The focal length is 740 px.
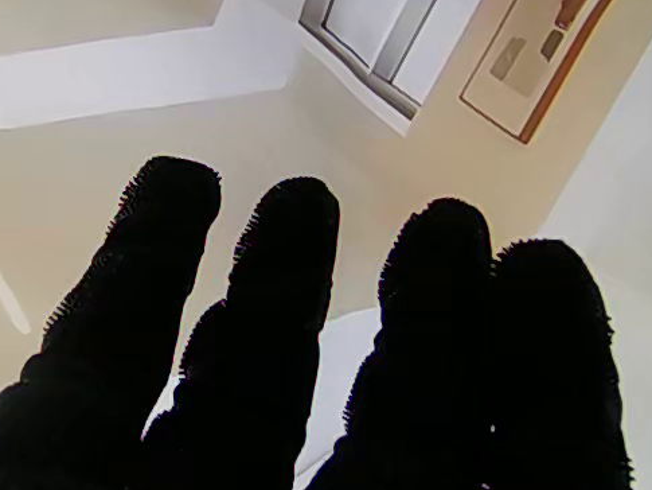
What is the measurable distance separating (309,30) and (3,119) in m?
0.225

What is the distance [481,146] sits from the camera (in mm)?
584

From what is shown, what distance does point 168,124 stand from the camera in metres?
0.495

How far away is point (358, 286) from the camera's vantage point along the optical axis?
577 mm

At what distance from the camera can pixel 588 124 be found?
23.10 inches

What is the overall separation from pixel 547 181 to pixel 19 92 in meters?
0.394

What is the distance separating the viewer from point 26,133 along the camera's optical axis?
46.8cm

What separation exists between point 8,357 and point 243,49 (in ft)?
0.897

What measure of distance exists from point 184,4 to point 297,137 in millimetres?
124

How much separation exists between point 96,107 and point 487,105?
290mm

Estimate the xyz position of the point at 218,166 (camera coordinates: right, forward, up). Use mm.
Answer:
(-77, 513, 55)

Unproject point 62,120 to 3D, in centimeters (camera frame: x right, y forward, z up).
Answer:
(-17.9, 47.3, 8.4)

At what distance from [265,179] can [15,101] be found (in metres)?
0.184

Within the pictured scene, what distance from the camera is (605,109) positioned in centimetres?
58.5

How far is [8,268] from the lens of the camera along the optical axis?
484mm

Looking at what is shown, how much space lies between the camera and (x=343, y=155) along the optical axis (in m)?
0.550

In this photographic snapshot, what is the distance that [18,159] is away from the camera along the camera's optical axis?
470 millimetres

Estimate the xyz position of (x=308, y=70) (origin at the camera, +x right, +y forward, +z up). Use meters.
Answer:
(-0.014, 0.523, 0.124)
